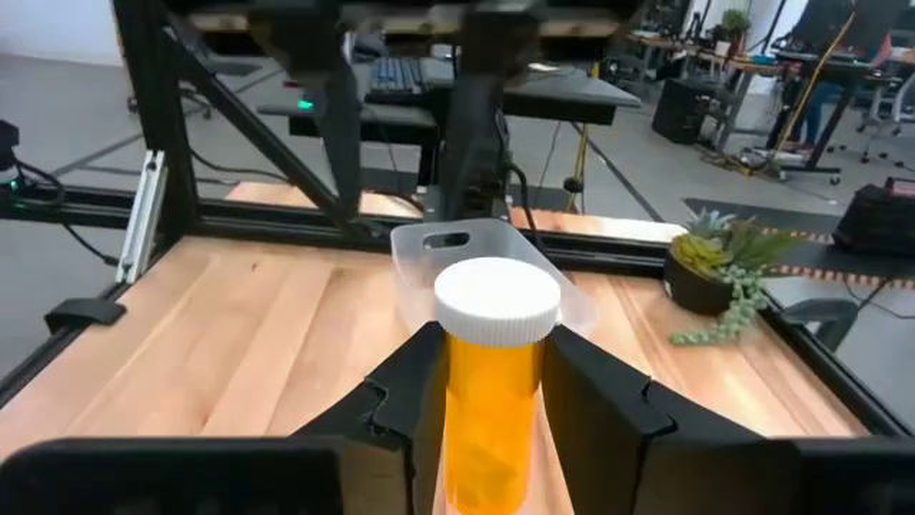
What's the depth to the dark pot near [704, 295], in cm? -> 52.8 centimeters.
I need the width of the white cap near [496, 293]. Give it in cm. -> 2.5 centimeters.
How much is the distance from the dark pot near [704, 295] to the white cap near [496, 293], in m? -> 0.515 meters.
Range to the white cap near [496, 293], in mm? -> 96 millimeters.
